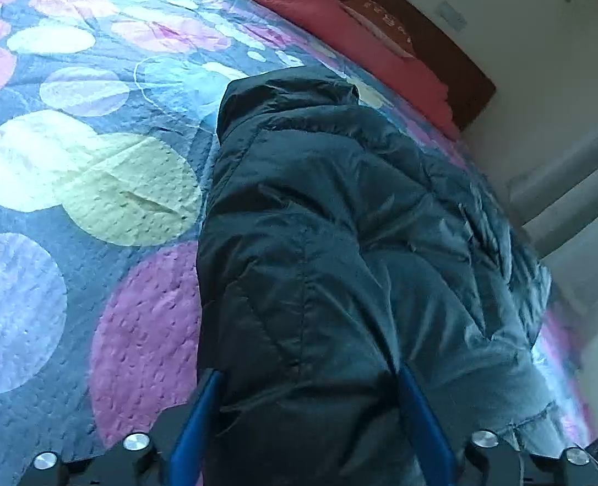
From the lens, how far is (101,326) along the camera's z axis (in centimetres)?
12.6

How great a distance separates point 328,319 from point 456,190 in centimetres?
13.4

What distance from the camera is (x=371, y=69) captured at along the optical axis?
1.055 metres

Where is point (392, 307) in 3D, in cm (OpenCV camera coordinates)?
(3.7, 2.5, 12.6)

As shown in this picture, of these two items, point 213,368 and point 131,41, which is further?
point 131,41

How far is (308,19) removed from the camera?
973 mm

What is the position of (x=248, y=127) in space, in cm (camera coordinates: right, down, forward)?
(-2.9, -6.7, 18.5)

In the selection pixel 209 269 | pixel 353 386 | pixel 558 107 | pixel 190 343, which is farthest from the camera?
pixel 558 107

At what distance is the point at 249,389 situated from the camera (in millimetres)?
94

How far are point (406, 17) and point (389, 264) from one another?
64.29 inches

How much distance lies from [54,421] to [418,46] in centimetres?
175.4

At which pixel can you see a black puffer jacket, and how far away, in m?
[341,251], 0.131 m

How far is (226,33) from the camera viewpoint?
48.1 cm

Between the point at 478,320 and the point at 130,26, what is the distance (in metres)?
0.461

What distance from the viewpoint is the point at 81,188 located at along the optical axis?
15.8 centimetres

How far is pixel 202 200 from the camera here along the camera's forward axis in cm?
21.9

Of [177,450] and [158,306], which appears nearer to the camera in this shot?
[177,450]

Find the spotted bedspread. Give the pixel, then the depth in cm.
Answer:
[32,207], 13.0 cm

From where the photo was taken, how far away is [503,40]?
130.5cm

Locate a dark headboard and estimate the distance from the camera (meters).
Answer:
(418, 25), 1.292 meters
